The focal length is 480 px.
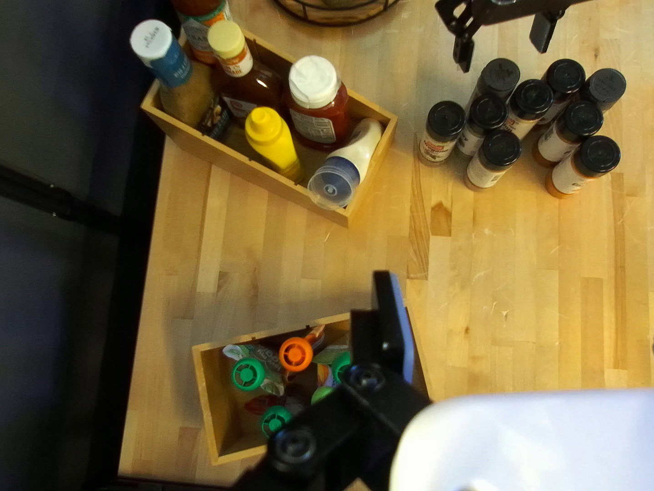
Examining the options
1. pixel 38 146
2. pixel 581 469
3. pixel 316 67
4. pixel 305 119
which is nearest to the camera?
pixel 581 469

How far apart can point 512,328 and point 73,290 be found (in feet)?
2.122

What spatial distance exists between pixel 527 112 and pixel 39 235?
2.162 ft

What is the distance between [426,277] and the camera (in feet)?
2.069

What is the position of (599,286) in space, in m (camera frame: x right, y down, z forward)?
(0.353, 0.053, 0.614)

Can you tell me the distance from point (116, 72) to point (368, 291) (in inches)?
23.15

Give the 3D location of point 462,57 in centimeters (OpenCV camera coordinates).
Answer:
(15.1, -21.0, 53.7)

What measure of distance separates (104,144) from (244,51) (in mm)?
444

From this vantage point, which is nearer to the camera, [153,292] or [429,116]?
[429,116]

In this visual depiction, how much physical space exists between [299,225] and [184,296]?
0.183 m

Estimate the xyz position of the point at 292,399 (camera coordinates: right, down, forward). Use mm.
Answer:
(-39, 174, 539)

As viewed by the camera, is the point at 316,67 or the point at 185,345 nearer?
the point at 316,67

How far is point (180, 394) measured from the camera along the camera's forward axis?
0.624 metres

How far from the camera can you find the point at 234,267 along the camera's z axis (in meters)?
0.650

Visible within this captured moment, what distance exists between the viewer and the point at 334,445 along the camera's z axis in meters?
0.095

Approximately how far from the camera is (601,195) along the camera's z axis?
63.6 cm

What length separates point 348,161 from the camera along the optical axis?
56.3cm

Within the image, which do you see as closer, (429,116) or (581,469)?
(581,469)

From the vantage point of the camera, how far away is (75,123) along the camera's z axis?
748 millimetres

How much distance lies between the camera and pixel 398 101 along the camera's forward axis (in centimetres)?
67.9

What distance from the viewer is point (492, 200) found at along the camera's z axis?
2.113 ft

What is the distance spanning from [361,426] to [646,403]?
0.052 m

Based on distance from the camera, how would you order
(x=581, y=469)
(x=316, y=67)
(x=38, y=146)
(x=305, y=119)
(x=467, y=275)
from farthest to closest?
(x=38, y=146)
(x=467, y=275)
(x=305, y=119)
(x=316, y=67)
(x=581, y=469)
